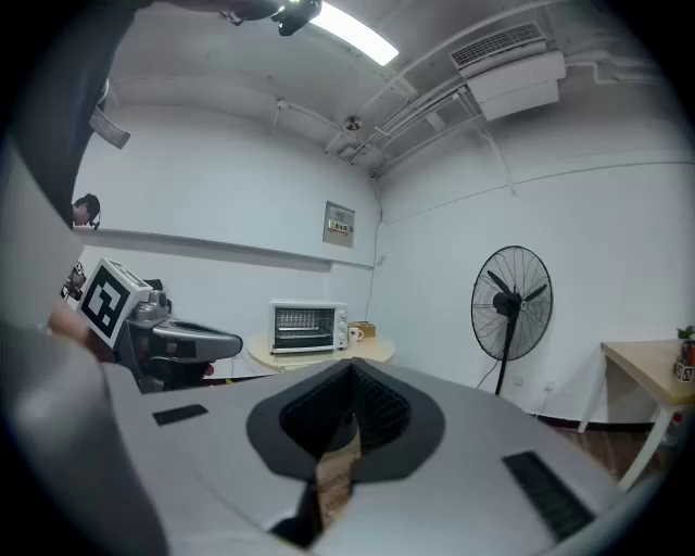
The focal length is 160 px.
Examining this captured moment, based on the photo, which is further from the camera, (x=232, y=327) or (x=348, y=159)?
(x=348, y=159)

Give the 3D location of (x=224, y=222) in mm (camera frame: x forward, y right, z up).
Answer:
(1321, -1232, 548)

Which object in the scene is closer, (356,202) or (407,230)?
(407,230)

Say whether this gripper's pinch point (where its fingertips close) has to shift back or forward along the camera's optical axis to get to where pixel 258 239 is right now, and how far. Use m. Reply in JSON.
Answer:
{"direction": "forward", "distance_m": 1.418}

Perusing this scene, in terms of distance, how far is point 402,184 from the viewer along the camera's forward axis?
2147 millimetres

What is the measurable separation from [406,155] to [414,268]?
1.736m

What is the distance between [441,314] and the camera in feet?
5.199

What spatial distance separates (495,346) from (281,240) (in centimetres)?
210.3

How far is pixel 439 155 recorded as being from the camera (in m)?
1.654

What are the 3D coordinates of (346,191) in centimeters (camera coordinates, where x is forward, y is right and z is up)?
(218.2, -5.1, 123.9)

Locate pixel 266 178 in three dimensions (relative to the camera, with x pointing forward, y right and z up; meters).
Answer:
(1.546, -0.936, 1.112)

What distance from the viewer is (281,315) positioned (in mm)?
979

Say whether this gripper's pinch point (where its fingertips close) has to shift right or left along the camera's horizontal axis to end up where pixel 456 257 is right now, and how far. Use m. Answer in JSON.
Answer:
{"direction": "right", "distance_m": 1.098}

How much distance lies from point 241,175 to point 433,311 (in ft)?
8.363

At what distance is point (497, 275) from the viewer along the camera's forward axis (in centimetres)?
83.7

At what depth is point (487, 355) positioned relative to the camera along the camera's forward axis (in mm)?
1152

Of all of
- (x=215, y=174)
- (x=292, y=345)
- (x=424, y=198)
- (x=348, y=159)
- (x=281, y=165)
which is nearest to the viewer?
(x=292, y=345)

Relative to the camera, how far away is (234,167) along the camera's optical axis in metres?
1.330

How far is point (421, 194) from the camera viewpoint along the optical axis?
1890 mm

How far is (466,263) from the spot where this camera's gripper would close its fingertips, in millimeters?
1761

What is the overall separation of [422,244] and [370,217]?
95.6 centimetres

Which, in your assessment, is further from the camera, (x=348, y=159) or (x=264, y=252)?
(x=348, y=159)

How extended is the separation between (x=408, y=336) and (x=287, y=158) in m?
2.647

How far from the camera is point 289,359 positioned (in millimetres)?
720

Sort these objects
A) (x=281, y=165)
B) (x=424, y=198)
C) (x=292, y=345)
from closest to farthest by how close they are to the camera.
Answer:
(x=292, y=345)
(x=281, y=165)
(x=424, y=198)

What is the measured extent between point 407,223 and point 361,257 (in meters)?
0.793

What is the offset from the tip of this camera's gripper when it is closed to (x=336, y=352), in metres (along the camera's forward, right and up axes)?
(0.767, -0.074, -0.366)
